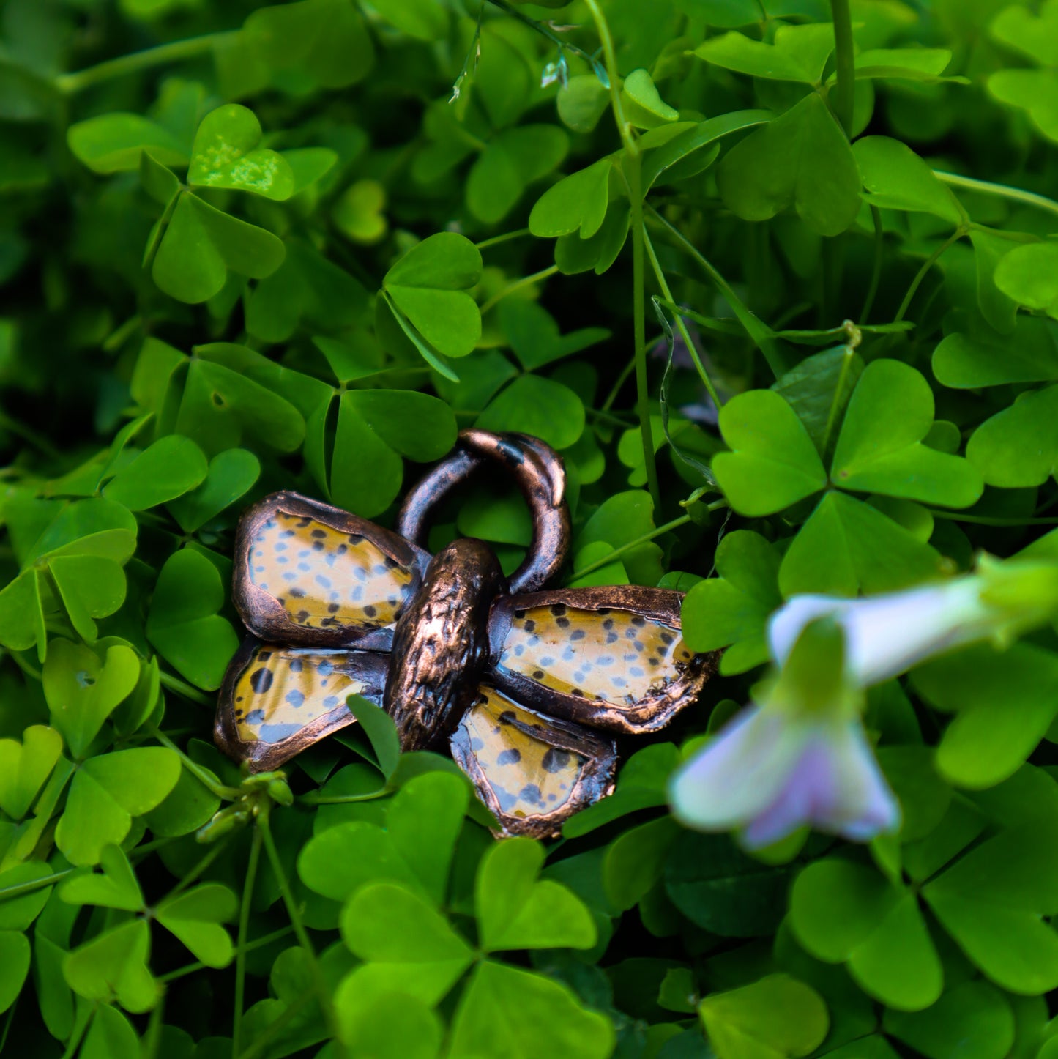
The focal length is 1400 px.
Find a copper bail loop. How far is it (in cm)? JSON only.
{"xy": [529, 479], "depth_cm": 13.8}
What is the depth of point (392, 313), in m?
0.143
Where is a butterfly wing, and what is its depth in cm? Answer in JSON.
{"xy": [597, 655], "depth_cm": 12.9}
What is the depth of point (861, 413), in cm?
12.4
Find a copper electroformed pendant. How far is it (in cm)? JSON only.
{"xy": [449, 641], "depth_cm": 12.7}
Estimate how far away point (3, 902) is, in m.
0.128
